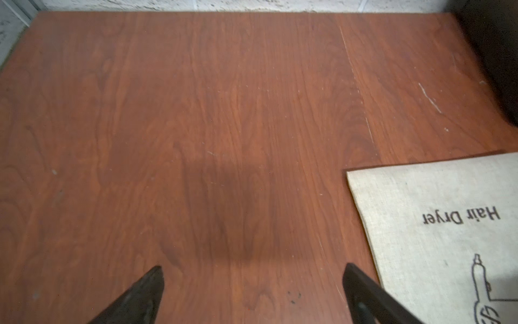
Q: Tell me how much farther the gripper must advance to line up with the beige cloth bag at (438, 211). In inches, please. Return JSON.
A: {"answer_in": 3.7}
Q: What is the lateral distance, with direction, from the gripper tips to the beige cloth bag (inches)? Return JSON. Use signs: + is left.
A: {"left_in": -7.9}
